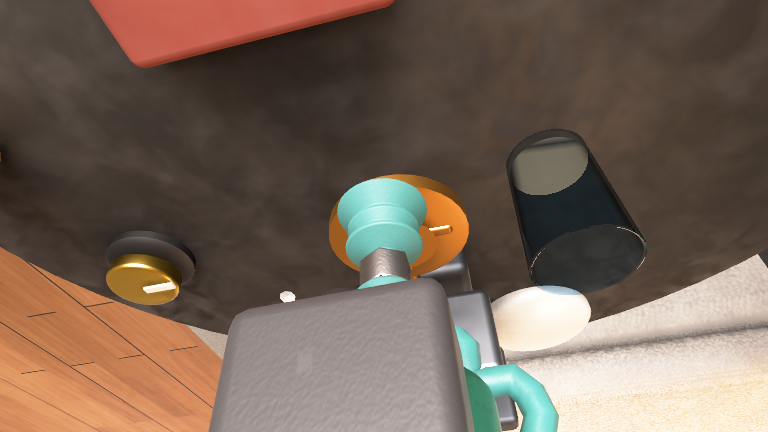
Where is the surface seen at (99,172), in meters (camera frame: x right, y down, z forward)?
(-0.217, -0.033, 0.370)

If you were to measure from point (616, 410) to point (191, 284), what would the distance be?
1.197 metres

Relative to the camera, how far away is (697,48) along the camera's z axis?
31.1 centimetres

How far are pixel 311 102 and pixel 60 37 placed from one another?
0.153m

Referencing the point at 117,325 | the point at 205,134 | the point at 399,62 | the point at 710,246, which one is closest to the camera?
the point at 399,62

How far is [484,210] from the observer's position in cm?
41.4

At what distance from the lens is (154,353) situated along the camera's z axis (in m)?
2.201

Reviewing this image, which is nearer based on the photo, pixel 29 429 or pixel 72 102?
pixel 72 102

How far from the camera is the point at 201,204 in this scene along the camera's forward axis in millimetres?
398

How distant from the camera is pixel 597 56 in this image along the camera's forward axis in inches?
12.31

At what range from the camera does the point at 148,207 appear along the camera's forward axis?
0.399m

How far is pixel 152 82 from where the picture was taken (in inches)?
12.45

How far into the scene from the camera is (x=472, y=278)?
0.485 meters

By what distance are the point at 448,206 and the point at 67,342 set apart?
2.366 m

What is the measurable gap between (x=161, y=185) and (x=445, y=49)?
0.241m

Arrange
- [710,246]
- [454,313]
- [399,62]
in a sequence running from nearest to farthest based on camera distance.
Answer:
1. [399,62]
2. [454,313]
3. [710,246]

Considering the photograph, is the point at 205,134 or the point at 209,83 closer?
the point at 209,83

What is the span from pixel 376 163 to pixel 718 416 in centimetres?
143.4

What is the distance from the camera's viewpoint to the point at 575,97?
0.335 m

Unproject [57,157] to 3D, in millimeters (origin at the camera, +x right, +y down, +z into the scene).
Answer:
(-241, -43, 359)

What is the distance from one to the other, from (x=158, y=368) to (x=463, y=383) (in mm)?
2588

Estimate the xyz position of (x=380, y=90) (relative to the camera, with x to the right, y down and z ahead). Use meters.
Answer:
(-0.002, -0.084, 0.326)

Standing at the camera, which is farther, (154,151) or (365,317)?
(154,151)
